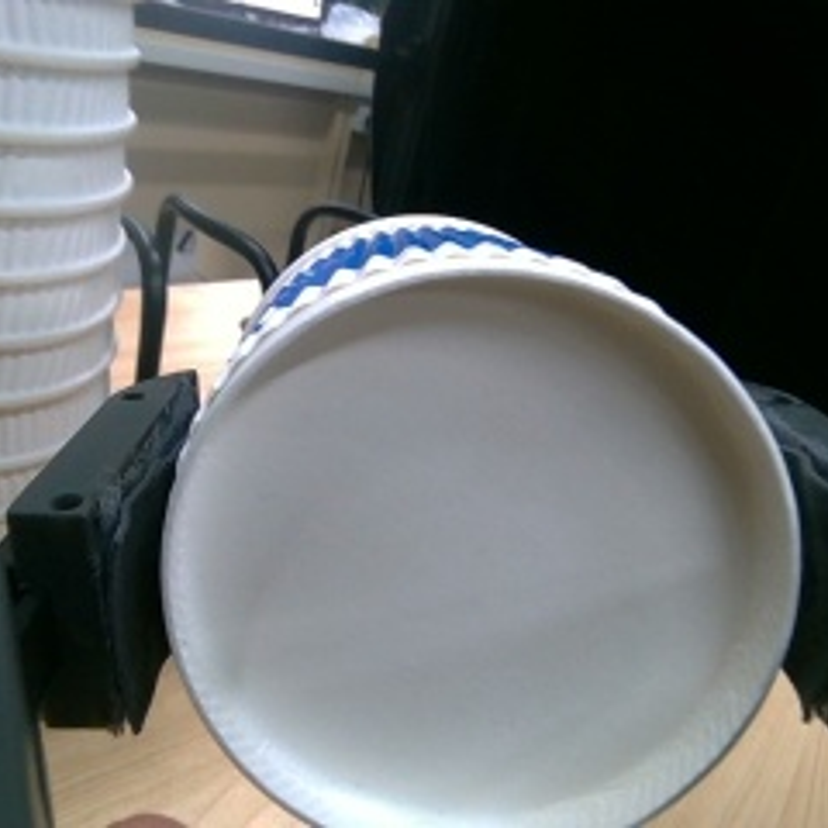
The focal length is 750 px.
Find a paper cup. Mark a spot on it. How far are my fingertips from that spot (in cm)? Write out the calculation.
Where the fingertips would meet: at (436, 427), depth ≈ 11.2 cm
Paper cup: at (484, 564), depth ≈ 8.1 cm
Ahead = object depth − fingertip depth = 8.1 − 11.2 = -3.1 cm
Right of the fingertips ≈ 0.3 cm
Down from the fingertips ≈ 1.4 cm
Distance = √(ahead² + right² + down²) = √((-3.1)² + 0.3² + 1.4²) = 3.4 cm
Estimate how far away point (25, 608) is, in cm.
7.1
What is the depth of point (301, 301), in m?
0.078
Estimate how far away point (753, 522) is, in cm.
8.0
